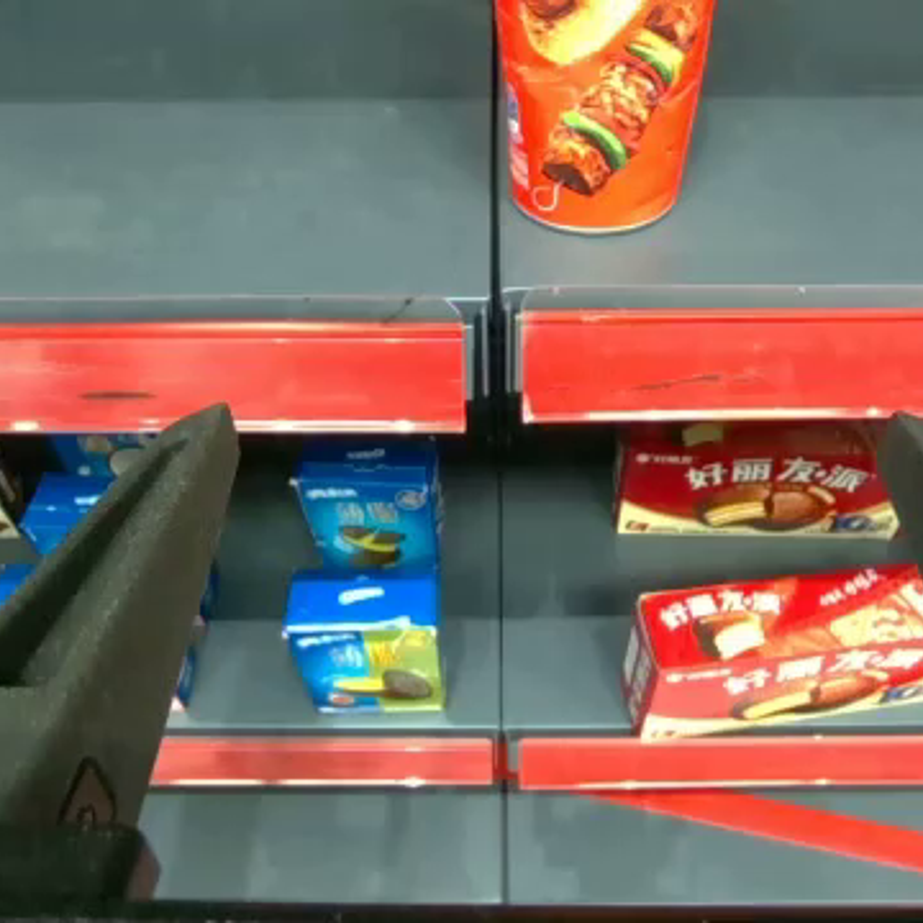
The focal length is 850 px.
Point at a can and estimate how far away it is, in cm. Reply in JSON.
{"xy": [601, 55], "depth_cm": 27.1}
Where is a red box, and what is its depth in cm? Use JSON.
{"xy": [790, 649], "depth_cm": 53.7}
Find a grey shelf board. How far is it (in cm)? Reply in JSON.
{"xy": [83, 157], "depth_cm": 36.8}
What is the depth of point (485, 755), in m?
0.62
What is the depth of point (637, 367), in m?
0.30
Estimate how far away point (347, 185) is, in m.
0.35
